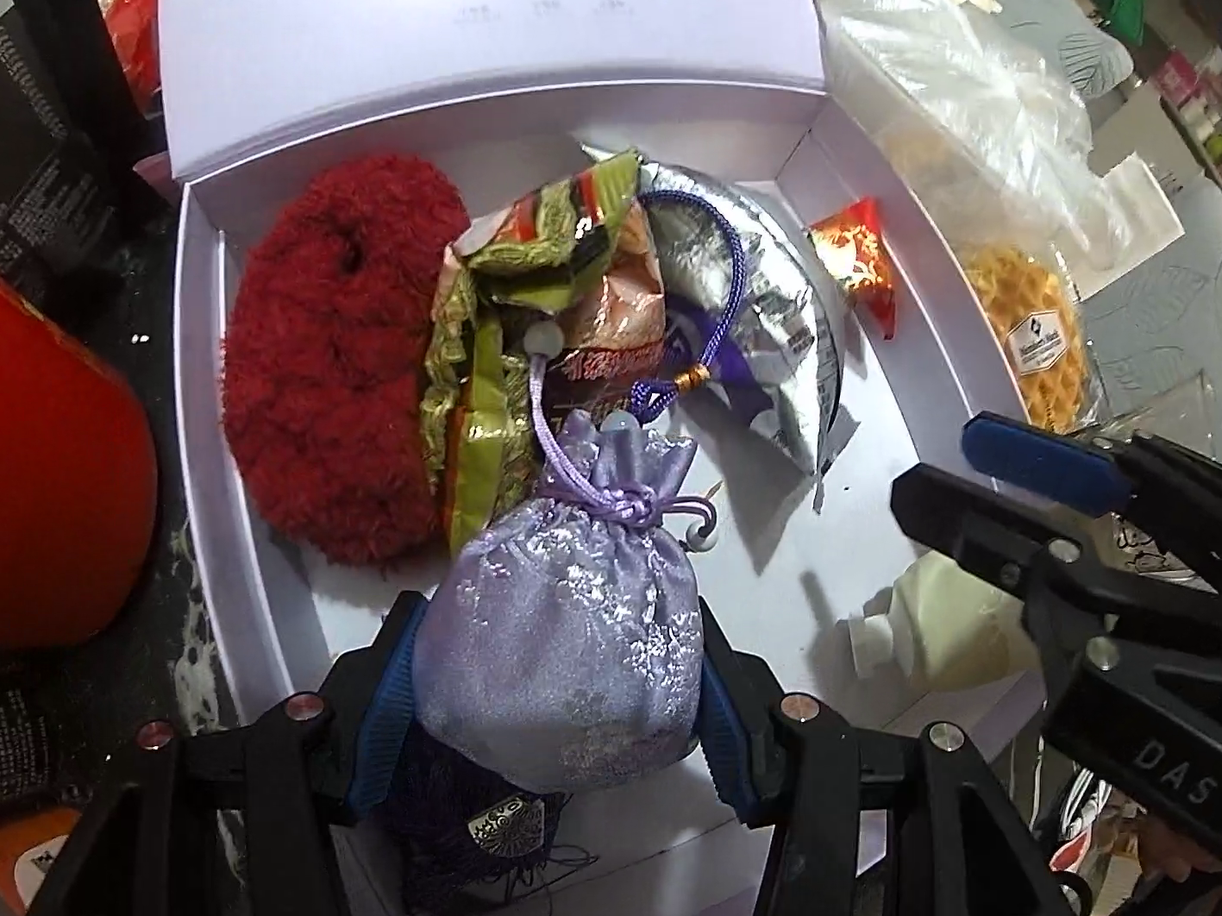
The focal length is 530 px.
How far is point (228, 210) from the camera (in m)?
0.116
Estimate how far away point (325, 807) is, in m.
0.061
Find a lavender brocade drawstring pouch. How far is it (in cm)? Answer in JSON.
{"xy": [560, 636], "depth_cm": 8.7}
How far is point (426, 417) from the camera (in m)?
0.108
